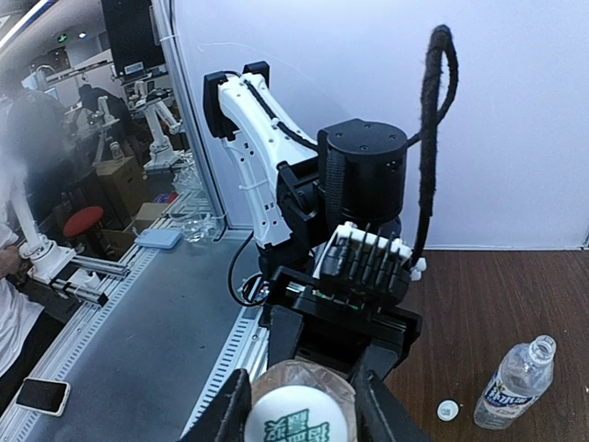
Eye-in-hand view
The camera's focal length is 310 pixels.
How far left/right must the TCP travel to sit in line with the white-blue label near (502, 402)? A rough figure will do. 239 mm right
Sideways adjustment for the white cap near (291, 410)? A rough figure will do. 4 mm left
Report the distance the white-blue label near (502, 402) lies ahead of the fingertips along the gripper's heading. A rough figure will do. About 100 mm
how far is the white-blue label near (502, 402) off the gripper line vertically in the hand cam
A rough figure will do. 222 mm down
